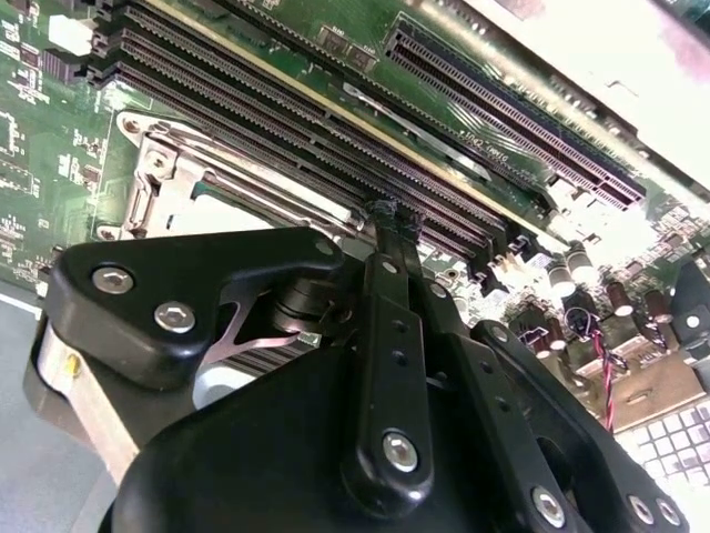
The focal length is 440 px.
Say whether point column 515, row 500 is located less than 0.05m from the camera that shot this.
Nope.
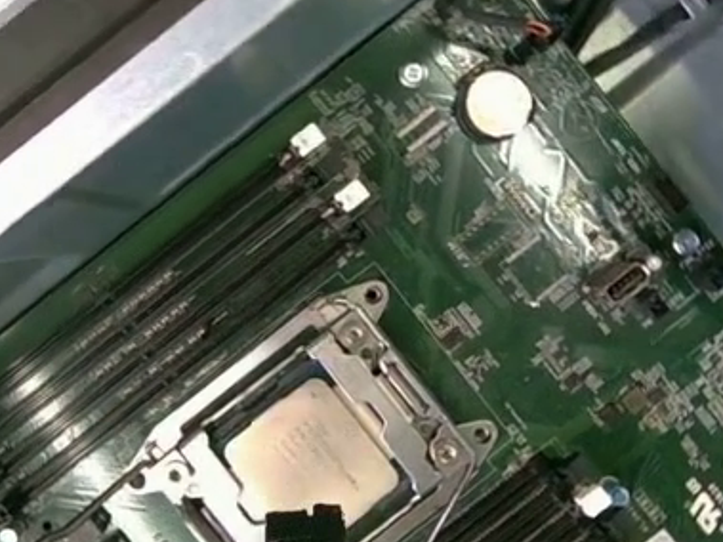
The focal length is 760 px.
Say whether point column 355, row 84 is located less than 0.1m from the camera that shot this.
Nope.
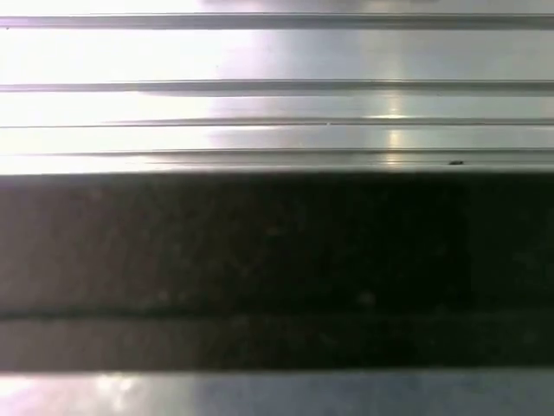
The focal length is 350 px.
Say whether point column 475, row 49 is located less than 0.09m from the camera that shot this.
Nope.
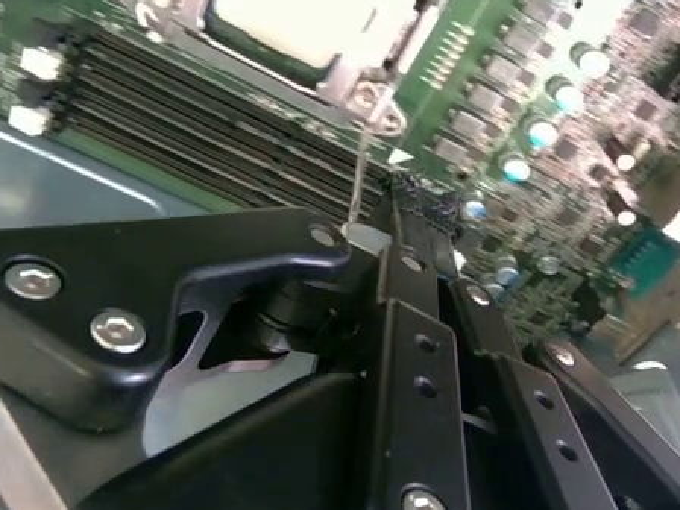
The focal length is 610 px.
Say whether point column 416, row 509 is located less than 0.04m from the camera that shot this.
Nope.
